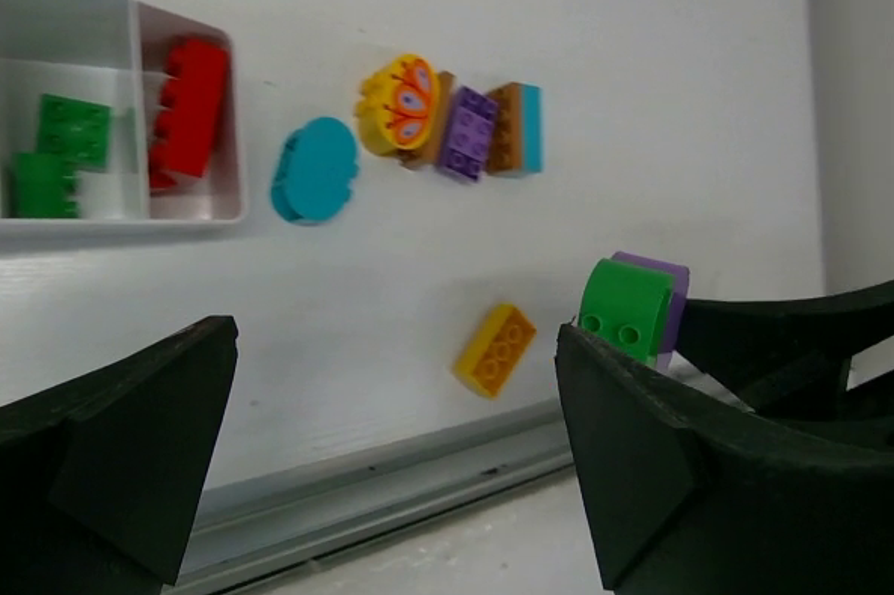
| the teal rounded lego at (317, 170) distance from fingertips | 215 mm |
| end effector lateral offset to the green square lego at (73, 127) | 163 mm left |
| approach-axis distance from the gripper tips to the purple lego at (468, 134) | 255 mm |
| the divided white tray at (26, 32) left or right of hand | left |
